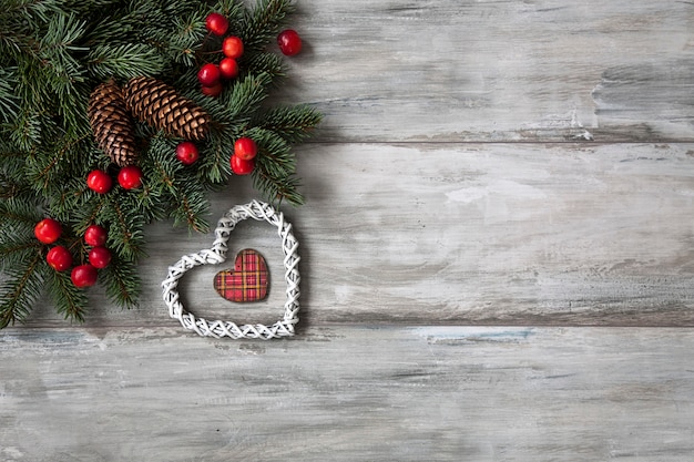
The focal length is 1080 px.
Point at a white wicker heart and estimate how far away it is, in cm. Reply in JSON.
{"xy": [221, 257], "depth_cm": 109.0}
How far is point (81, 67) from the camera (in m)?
1.03
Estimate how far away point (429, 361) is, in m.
1.11
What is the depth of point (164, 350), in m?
1.11
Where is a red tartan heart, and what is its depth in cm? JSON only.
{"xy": [244, 278], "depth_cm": 110.6}
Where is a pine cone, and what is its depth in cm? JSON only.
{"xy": [112, 123], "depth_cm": 102.2}
